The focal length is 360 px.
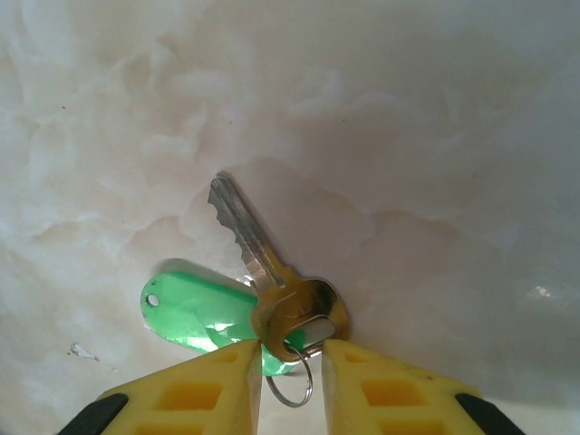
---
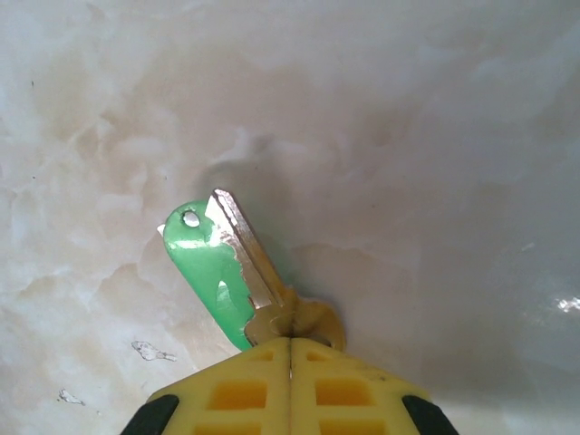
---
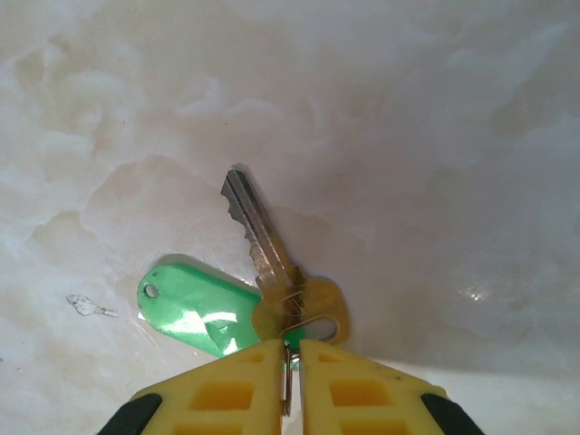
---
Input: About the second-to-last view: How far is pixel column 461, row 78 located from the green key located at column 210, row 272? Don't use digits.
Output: Seven centimetres
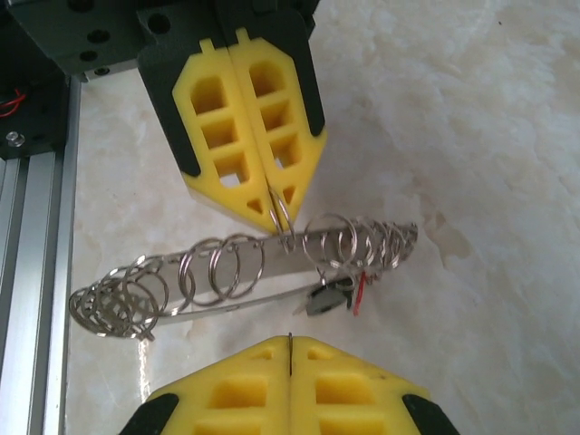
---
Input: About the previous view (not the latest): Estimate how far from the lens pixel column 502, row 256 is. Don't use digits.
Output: Eight centimetres
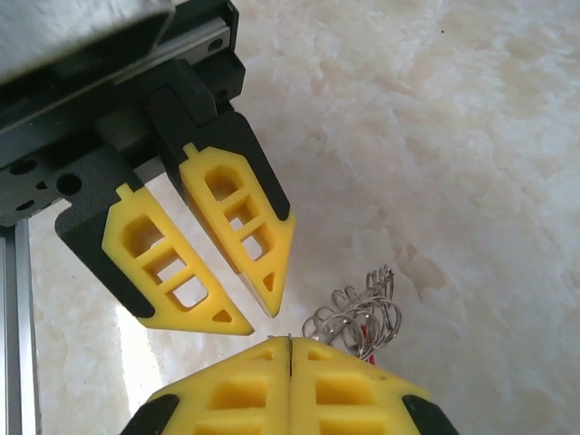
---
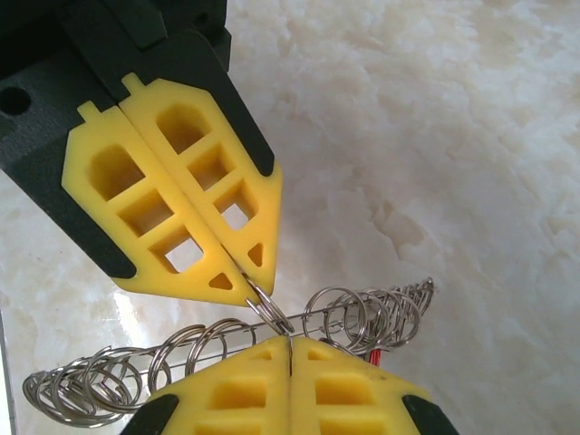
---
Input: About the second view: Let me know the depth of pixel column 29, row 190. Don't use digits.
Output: Eleven centimetres
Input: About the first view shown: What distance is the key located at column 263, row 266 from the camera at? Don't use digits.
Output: Nine centimetres
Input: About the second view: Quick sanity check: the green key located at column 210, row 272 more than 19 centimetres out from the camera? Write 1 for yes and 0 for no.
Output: 0
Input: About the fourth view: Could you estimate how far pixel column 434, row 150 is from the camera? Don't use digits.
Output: Thirty-one centimetres
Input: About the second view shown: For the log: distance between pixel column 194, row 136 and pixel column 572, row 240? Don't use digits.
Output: Nine centimetres
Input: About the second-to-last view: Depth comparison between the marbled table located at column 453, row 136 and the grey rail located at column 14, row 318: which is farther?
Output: The marbled table
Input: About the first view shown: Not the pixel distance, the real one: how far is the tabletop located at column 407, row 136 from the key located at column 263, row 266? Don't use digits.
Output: Five centimetres
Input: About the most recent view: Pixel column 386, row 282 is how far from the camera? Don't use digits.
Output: Twenty-four centimetres
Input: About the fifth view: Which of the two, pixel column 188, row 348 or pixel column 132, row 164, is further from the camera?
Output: Pixel column 188, row 348
